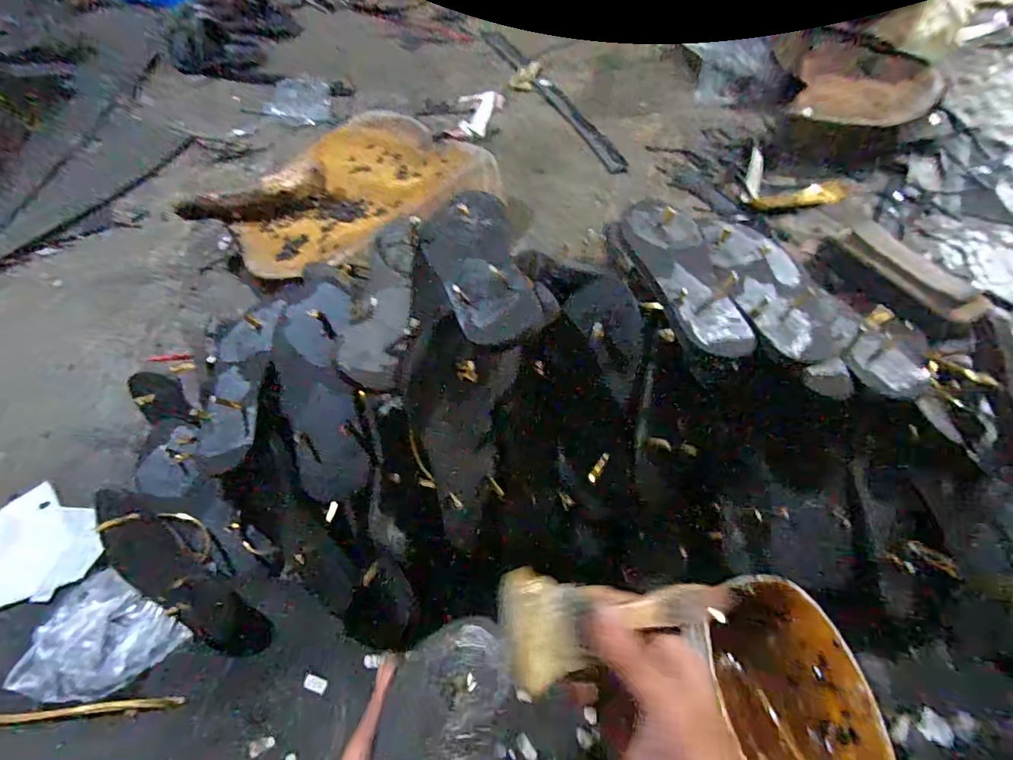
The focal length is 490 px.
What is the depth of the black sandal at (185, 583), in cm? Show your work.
Opposite edges: (96, 509), (235, 655)
Physical size ≈ 23.9 cm
Apparent size = √((235 − 96)² + (655 − 509)²) = 202 px
Depth = focal length × physical size ÷ apparent size = 490 × 23.9 ÷ 202 = 58.0 cm
